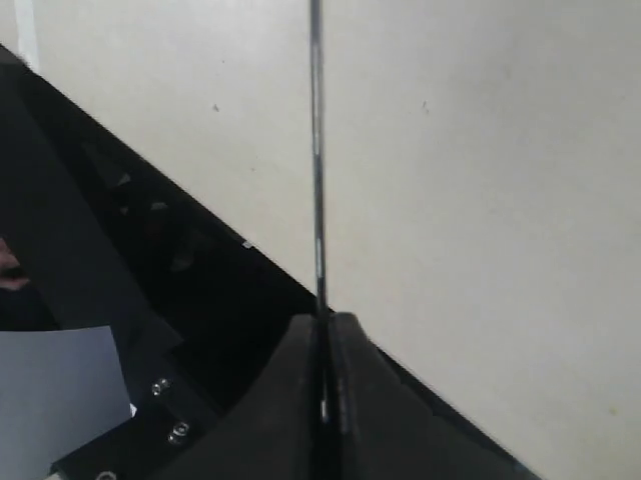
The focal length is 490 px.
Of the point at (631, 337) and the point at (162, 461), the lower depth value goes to the point at (631, 337).
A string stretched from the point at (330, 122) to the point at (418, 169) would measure 0.046 m.
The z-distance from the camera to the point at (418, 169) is 0.198 m.
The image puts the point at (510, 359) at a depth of 0.189 m.
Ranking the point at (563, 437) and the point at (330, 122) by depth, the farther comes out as the point at (330, 122).
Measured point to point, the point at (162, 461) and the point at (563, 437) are 0.174 m apart.
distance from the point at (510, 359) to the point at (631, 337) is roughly 0.041 m
